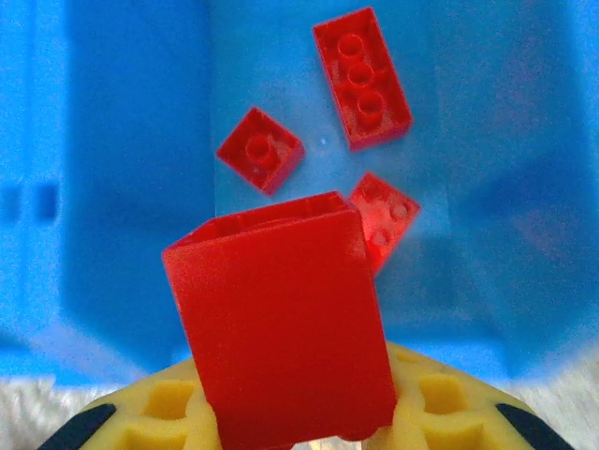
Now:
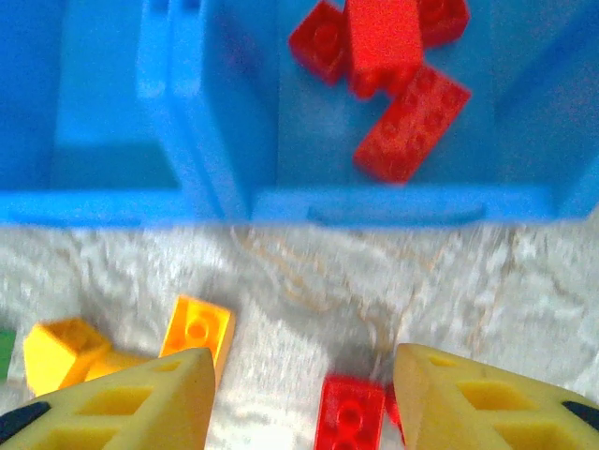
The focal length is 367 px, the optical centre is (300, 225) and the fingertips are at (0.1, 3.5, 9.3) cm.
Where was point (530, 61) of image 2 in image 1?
[481, 182]
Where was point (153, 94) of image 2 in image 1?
[2, 321]
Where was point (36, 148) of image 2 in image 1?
out of view
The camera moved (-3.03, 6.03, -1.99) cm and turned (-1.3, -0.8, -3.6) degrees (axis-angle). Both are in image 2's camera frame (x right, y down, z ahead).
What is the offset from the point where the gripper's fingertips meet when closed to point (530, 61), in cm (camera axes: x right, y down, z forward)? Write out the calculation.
In image 1: (481, 182)
Lens distortion: small
Without the rotation = (481, 182) rotated by (1.3, 0.8, 3.6) degrees = (491, 185)
Parallax in y = 185 − 61 = 124 px
Pixels from centre = 185 − 225 = -40 px
Depth = (focal length × move down − pixels from centre × move ahead) / parallax = (367 × 6.03 − (-40) × (-1.99)) / 124 = (2213.01 − 79.6) / 124 = 2133.41 / 124 = 17.2 cm
Right of the camera ≈ 10.9 cm
Down from the camera ≈ -7.8 cm
From the fingertips = (right, down, depth) − fingertips = (10.9, -7.8, 17.2) − (0.1, 3.5, 9.3) = (10.8, -11.3, 7.9) cm
Between the fingers? no
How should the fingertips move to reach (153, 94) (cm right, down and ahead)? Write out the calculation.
In image 1: (2, 321)
Lens distortion: small
Without the rotation = (2, 321) rotated by (1.3, 0.8, 3.6) degrees = (7, 293)
Parallax in y = 293 − 94 = 199 px
Pixels from centre = 293 − 225 = 68 px
Depth = (focal length × move down − pixels from centre × move ahead) / parallax = (367 × 6.03 − 68 × (-1.99)) / 199 = (2213.01 − (-135.32)) / 199 = 2348.33 / 199 = 11.8 cm
Right of the camera = (x − centre x) × depth / focal length = (153 − 300) × 11.8 / 367 = -4.7 cm
Down from the camera = (y − centre y) × depth / focal length = (94 − 225) × 11.8 / 367 = -4.2 cm
From the fingertips = (right, down, depth) − fingertips = (-4.7, -4.2, 11.8) − (0.1, 3.5, 9.3) = (-4.8, -7.7, 2.5) cm
Between the fingers? no
